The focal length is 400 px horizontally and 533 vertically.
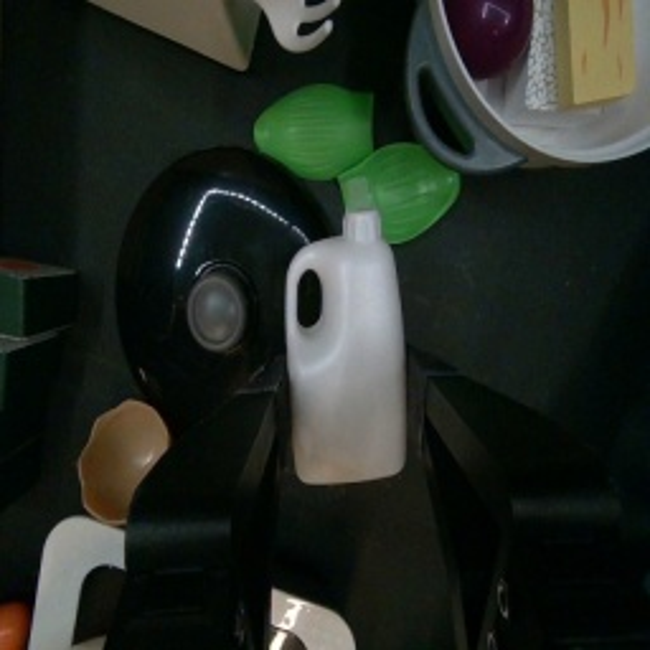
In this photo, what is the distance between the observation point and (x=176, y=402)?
0.606ft

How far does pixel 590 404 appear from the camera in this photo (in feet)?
0.64

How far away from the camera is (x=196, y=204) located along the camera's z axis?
6.92 inches

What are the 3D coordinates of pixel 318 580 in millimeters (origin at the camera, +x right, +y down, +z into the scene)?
(-4, 100, 206)

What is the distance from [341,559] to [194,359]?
0.11 meters

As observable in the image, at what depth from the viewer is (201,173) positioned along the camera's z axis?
0.18 metres

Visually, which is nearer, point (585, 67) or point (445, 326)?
point (585, 67)

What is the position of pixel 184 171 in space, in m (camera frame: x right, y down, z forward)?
(-0.064, -0.051, 0.178)

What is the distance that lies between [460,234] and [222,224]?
111 millimetres

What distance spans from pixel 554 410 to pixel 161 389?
0.19 metres

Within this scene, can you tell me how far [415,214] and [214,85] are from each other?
4.09 inches

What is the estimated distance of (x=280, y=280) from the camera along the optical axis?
177 mm

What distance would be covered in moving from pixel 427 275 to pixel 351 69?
80 mm

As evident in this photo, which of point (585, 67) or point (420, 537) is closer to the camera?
point (585, 67)

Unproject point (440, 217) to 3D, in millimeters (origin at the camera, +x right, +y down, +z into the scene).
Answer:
(53, -37, 188)

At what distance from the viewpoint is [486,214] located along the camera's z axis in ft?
0.62

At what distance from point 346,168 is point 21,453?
0.612 feet

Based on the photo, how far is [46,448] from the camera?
0.676 feet

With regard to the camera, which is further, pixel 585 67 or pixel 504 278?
pixel 504 278

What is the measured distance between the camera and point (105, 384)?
0.20 metres

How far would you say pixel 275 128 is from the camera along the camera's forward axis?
7.07 inches
